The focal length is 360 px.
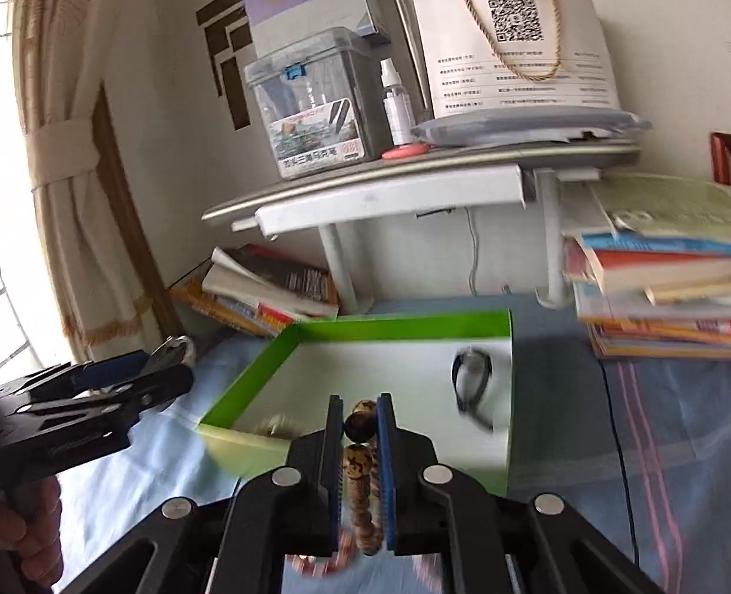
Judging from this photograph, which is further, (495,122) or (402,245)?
(402,245)

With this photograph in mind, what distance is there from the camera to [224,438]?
0.28 metres

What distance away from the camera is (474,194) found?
26.5cm

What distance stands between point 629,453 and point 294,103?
0.53 metres

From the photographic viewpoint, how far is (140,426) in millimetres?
433

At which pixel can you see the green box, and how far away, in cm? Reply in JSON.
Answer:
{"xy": [391, 323], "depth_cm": 41.3}

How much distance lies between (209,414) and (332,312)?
10.99 inches

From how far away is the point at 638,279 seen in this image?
0.27m

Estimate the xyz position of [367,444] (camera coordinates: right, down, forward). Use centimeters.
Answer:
(0.1, 4.9, 11.5)

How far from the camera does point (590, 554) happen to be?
4.2 cm

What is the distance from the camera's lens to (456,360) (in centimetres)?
38.8

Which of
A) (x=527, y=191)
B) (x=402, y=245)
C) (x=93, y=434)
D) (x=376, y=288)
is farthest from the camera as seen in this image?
(x=376, y=288)

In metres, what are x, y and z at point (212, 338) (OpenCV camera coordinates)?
(-0.291, 0.077, 0.643)

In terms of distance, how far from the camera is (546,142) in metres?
0.25

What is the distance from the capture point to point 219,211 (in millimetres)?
372

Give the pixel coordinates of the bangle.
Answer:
[173,347]

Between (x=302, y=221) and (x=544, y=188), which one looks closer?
(x=302, y=221)

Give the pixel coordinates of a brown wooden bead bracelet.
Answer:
(359, 464)

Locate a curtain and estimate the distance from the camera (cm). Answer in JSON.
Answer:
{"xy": [73, 138], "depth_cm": 36.8}

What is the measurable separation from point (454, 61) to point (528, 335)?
350mm

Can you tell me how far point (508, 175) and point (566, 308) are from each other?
0.30 meters
